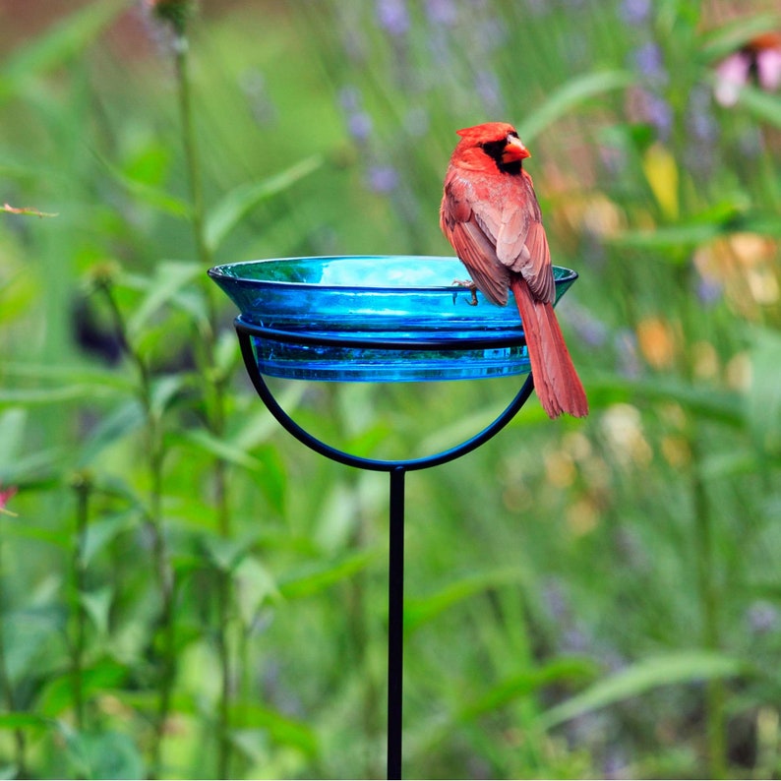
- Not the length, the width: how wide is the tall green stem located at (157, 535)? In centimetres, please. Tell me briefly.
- I'd say 0.6 cm.
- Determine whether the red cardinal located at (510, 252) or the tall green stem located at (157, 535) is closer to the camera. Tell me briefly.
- Pretty sure it's the red cardinal.
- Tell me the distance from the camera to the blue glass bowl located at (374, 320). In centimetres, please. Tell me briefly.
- Approximately 95.3 cm.
